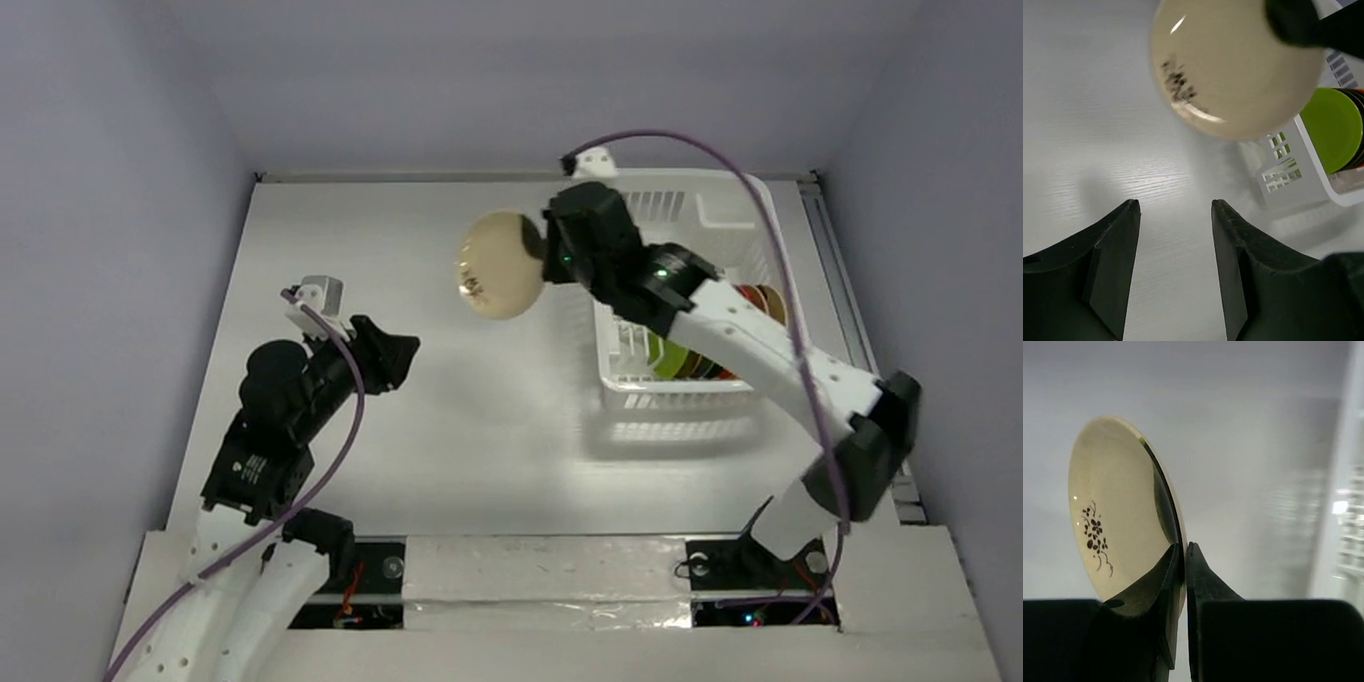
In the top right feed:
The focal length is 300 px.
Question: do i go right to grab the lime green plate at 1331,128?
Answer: Yep.

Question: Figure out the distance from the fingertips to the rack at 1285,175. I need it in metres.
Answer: 0.320 m.

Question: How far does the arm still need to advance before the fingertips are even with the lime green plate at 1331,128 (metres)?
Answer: 0.272 m.

